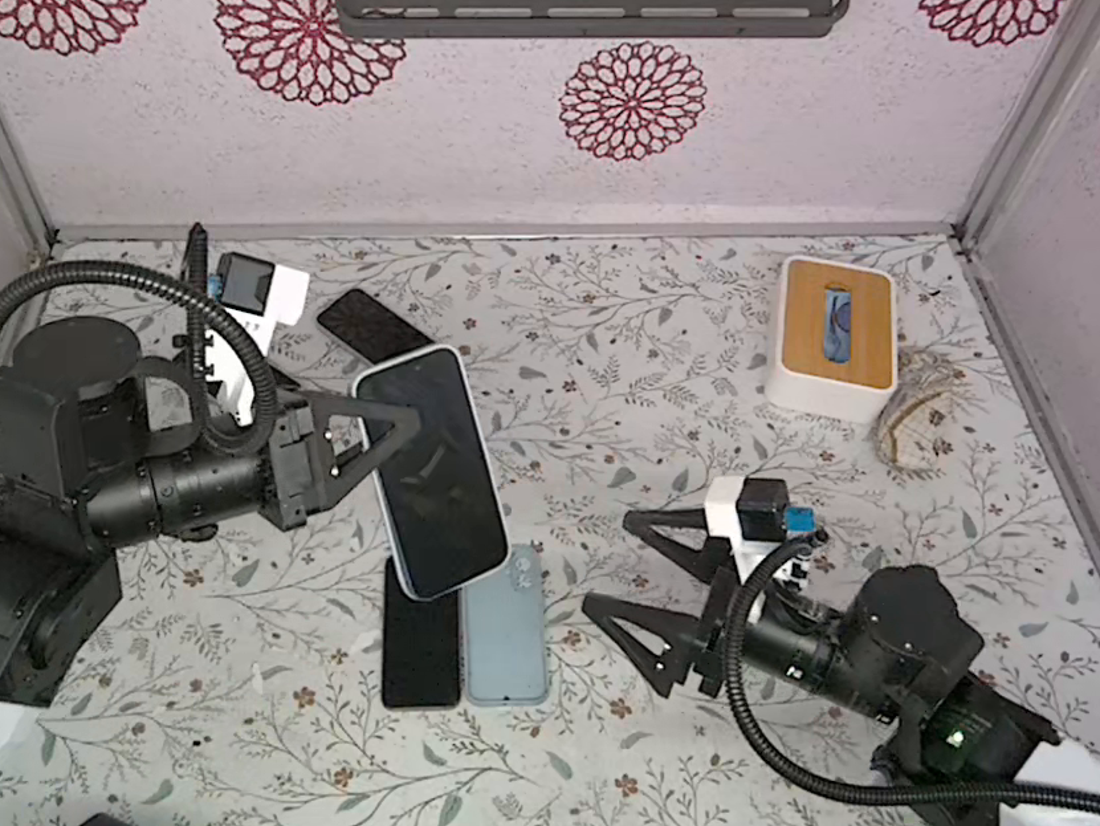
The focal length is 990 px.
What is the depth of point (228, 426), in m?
0.529
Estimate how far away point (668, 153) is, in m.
1.205
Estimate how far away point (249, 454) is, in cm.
52.4
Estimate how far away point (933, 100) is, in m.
1.138
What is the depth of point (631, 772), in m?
0.836
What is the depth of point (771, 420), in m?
1.067
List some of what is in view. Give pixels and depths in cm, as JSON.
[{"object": "white wooden-top tissue box", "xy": [838, 322], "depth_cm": 110.5}]
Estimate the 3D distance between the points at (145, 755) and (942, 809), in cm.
62.1
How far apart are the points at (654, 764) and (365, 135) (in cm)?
74.0
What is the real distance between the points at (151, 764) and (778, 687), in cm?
55.1
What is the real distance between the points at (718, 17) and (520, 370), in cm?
42.2
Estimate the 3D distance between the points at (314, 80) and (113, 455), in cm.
72.2
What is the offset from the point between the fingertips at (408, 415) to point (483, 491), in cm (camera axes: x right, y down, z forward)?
4.5, 5.0, 2.9
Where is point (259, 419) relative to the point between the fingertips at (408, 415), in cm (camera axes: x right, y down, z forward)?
-7.3, -0.5, -8.1
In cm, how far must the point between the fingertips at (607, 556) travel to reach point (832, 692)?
16.8
